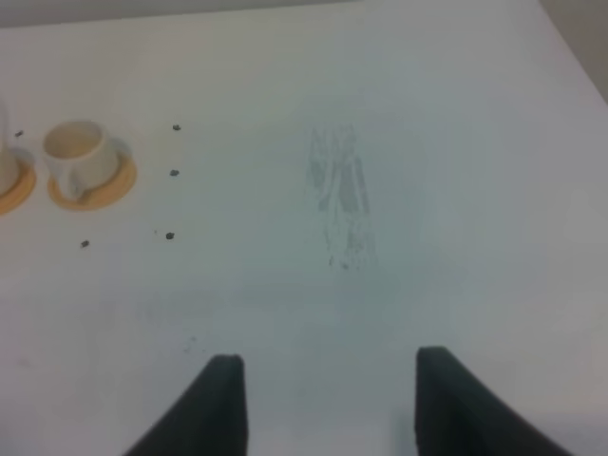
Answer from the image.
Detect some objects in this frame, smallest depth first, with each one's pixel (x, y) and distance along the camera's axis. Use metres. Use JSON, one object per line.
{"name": "white mug", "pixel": [81, 156], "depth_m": 0.455}
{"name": "round wooden coaster", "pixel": [112, 191], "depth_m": 0.485}
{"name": "round wooden coaster", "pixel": [22, 189], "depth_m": 0.490}

